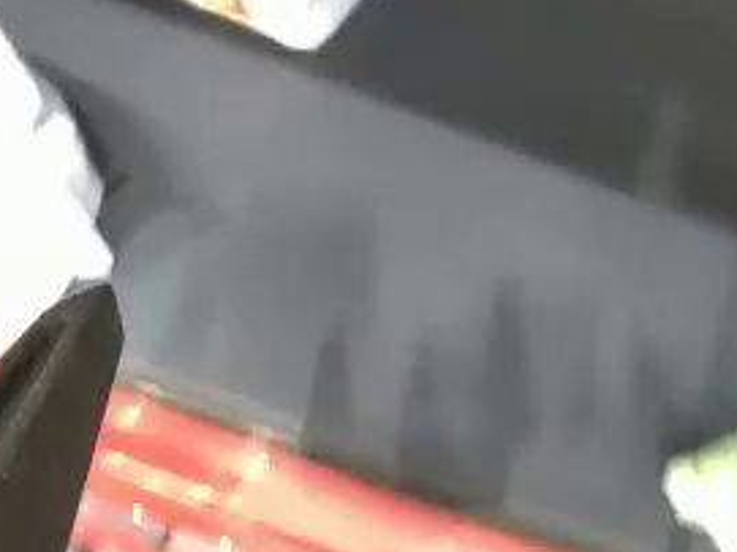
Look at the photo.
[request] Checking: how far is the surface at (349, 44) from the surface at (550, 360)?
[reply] 15.0 centimeters
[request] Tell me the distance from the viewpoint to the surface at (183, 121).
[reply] 35.3 centimeters
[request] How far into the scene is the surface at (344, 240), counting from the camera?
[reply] 34.0 centimeters
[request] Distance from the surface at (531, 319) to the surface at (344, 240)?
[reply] 7.6 centimeters
